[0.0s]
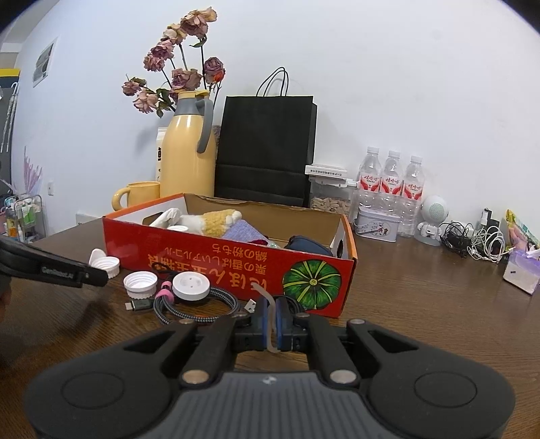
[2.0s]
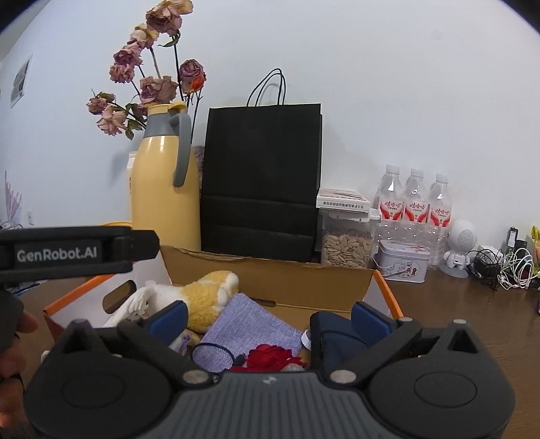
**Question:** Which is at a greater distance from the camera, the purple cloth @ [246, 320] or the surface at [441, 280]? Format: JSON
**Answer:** {"answer": "surface at [441, 280]"}

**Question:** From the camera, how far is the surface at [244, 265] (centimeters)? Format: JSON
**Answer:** {"answer_cm": 34.7}

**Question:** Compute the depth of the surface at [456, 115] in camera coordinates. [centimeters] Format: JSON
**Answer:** {"answer_cm": 43.1}

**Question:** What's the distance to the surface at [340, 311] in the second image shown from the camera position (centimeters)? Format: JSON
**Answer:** {"answer_cm": 33.9}

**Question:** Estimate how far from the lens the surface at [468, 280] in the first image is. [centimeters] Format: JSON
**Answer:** {"answer_cm": 38.0}

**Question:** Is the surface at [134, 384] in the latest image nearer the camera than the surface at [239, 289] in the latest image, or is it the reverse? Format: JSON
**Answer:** {"answer": "surface at [134, 384] in the latest image"}

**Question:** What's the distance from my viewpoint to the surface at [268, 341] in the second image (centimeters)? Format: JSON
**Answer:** {"answer_cm": 26.2}

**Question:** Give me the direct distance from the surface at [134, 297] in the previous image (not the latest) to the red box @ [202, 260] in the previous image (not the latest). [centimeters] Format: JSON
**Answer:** {"answer_cm": 9.0}

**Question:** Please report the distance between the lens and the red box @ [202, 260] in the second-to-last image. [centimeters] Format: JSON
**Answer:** {"answer_cm": 26.8}

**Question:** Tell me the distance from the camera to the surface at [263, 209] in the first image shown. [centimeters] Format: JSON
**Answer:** {"answer_cm": 46.9}

